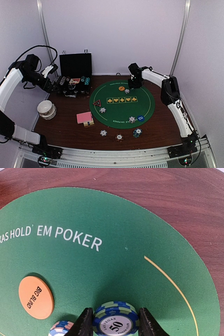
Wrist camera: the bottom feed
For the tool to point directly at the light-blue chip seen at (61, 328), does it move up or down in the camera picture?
down
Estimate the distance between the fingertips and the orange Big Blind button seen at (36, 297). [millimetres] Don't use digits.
eighty-four millimetres
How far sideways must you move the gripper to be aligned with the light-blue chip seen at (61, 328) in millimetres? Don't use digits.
left by fifty-one millimetres
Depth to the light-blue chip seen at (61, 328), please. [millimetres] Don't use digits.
eighty-eight millimetres
